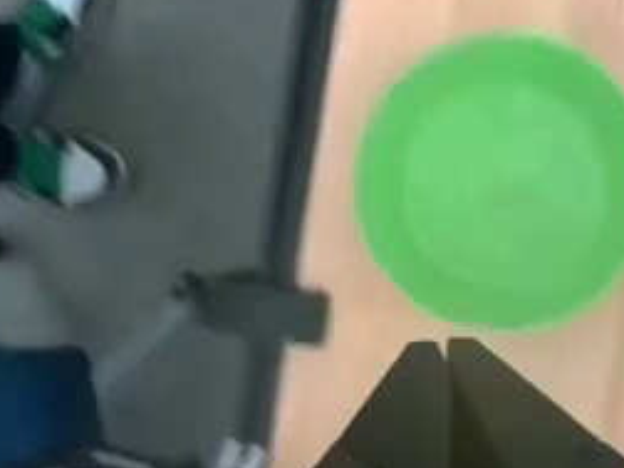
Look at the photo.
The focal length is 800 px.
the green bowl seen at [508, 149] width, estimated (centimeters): 12.0
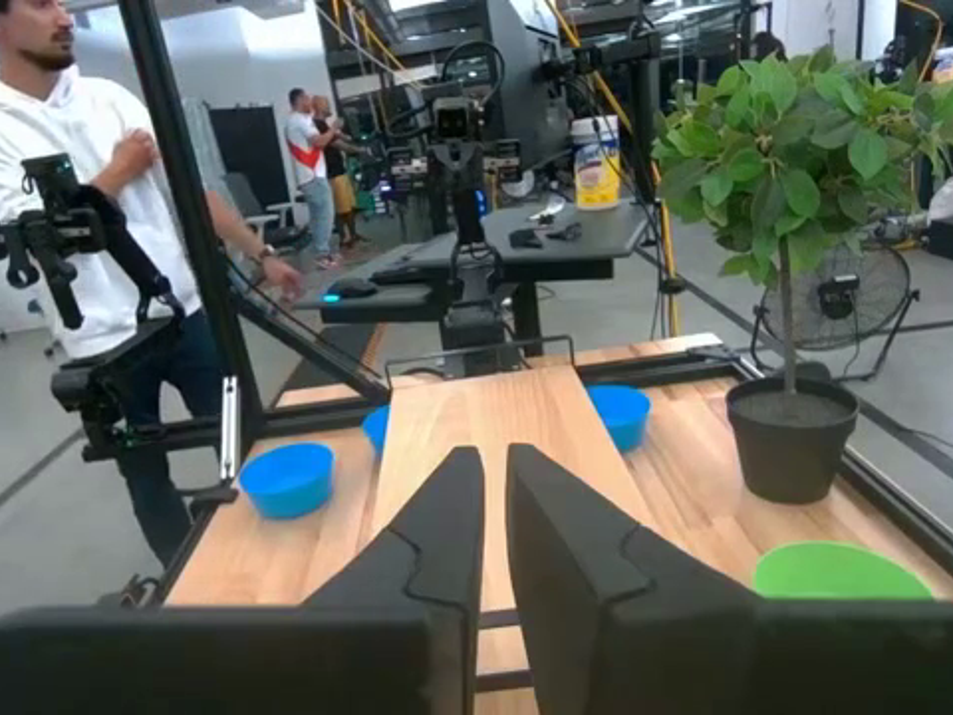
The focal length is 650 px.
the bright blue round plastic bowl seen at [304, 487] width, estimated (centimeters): 10.6
